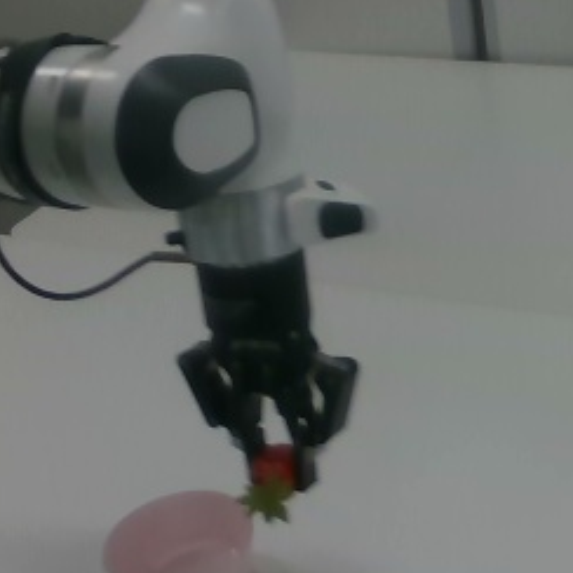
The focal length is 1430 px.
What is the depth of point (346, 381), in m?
0.973
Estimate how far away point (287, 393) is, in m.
0.981
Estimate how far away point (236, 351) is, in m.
0.989
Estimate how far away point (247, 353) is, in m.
0.985
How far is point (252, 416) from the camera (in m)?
1.027
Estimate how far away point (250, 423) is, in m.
1.021
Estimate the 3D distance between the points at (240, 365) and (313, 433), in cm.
6.9
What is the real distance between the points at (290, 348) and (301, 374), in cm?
2.1
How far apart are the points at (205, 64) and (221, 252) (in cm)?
13.2
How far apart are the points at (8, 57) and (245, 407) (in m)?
0.286
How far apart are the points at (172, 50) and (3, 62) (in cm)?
11.0
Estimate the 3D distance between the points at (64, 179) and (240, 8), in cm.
15.1
